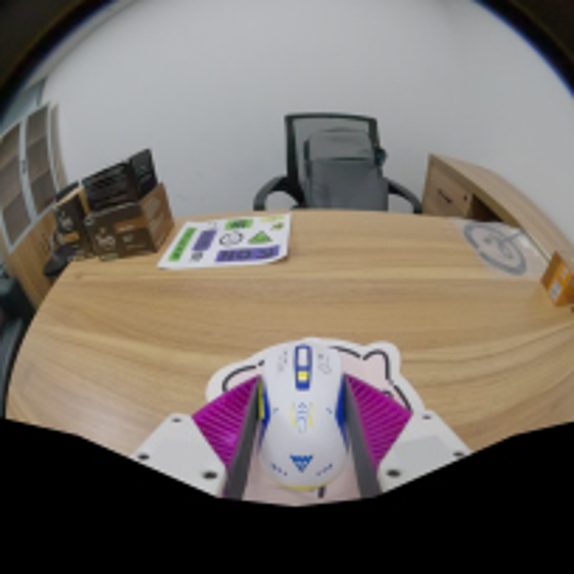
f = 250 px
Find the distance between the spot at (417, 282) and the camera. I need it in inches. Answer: It's roughly 11.1 inches from the lens.
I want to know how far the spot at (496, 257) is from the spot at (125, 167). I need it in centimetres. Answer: ~62.9 centimetres
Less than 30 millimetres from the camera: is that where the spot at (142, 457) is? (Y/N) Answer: N
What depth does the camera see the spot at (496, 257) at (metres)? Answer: Maybe 0.312 metres.
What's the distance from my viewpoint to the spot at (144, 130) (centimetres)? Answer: 121.7 centimetres or so.
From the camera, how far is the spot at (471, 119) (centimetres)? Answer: Close to 96.5 centimetres.
